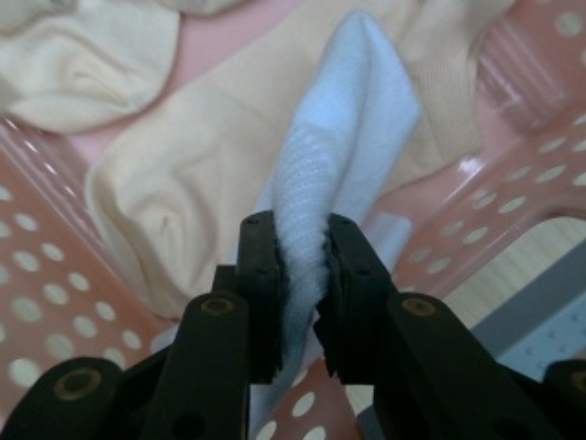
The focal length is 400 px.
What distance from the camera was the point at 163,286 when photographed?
0.531 ft

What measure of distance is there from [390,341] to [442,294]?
0.199ft

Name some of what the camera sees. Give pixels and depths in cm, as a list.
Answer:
- white sock (330, 173): 10.2 cm

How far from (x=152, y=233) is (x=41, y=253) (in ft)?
0.135

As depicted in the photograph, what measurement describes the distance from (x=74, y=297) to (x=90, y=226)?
0.122 feet

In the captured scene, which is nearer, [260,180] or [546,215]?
[546,215]

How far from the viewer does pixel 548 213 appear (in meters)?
0.120

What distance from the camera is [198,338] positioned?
0.062 m

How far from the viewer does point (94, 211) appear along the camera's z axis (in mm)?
147

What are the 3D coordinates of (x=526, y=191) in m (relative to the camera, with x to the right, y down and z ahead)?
(0.076, -0.009, 0.136)

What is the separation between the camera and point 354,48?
0.114 metres

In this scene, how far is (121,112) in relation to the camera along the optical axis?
15.2cm

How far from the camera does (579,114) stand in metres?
0.153

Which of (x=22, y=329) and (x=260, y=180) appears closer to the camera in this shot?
(x=22, y=329)

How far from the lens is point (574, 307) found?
90mm

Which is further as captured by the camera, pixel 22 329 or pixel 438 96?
pixel 438 96

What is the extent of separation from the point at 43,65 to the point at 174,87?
5.3 cm

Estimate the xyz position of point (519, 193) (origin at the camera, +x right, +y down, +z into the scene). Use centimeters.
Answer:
(7.4, -0.9, 13.8)
